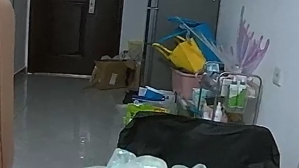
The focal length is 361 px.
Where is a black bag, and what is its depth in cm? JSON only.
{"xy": [199, 150], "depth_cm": 107.7}
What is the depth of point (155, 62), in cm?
281.1
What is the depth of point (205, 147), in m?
1.074
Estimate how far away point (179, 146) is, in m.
1.088
